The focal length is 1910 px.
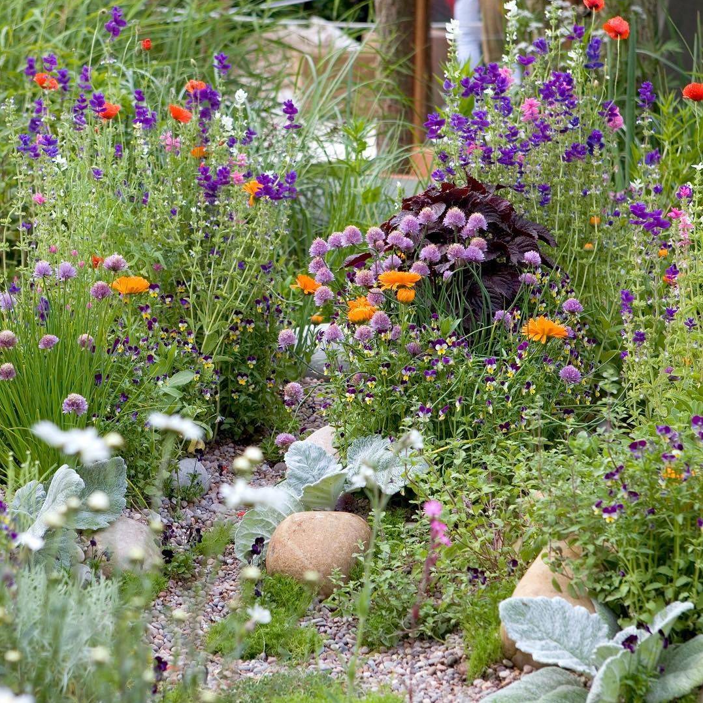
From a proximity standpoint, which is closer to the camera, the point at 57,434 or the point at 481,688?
the point at 57,434

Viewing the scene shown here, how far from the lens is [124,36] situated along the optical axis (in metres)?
12.9

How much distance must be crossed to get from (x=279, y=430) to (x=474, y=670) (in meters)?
3.54

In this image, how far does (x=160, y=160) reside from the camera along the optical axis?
1042 centimetres

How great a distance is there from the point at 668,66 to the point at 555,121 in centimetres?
565

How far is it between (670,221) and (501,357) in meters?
1.45

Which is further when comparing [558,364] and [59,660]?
[558,364]

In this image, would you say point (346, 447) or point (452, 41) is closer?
point (346, 447)

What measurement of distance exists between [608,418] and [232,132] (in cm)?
333

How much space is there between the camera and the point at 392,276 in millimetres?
6820

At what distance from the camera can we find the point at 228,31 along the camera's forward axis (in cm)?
1521

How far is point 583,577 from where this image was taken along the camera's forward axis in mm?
5207

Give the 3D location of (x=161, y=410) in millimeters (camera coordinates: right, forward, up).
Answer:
(-709, 7145, -221)

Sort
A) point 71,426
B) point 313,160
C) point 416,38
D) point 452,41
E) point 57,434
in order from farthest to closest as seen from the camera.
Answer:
point 416,38 > point 313,160 > point 452,41 > point 71,426 > point 57,434

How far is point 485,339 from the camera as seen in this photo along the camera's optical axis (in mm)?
7738

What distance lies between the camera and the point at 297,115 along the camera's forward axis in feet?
42.2

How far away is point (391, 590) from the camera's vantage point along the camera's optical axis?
5.87 m

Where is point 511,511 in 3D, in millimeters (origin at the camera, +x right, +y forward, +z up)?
(503, 6023, -503)

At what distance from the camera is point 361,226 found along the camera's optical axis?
10.4 meters

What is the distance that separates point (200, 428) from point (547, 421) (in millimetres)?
1501

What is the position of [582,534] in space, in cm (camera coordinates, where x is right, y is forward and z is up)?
(62, 516, -49)

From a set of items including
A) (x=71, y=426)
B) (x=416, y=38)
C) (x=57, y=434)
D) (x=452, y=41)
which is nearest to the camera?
(x=57, y=434)

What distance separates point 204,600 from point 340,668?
576mm
